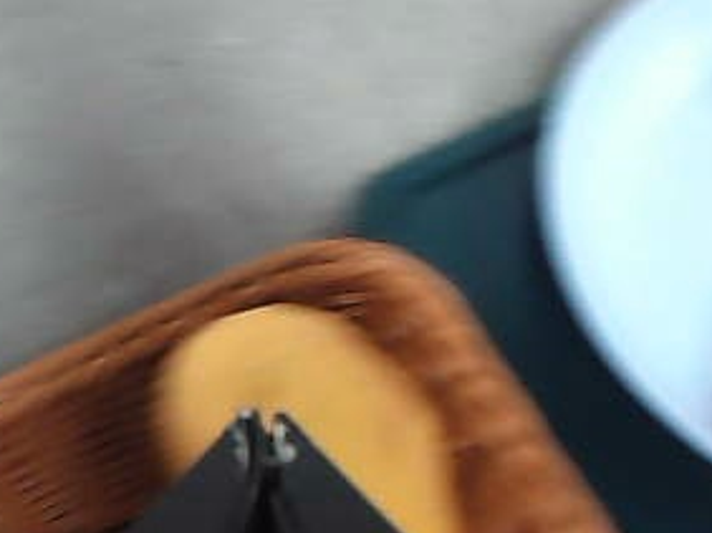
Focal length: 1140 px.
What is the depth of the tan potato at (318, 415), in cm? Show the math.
True size ~ 7.9 cm
Edge pixels: (166, 363), (450, 461)
Size in pixels = sqrt((450 - 166)**2 + (461 - 363)**2) = 300 px
Distance from the camera = focal length * true size / size in pixels = 1140 * 7.9 / 300 = 30.0 cm
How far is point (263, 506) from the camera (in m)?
0.109
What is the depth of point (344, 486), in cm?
11.0
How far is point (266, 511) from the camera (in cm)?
11.0
